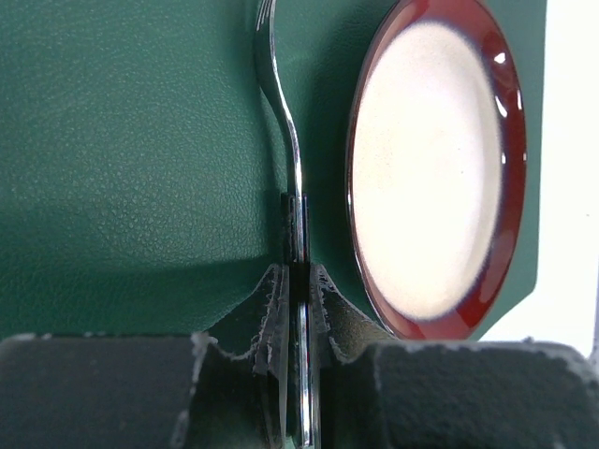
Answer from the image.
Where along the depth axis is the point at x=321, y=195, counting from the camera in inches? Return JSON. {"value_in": 6.6}
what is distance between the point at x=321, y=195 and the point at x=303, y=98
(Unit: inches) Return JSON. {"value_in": 1.7}
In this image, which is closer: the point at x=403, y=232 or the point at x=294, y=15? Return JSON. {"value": "point at x=294, y=15"}
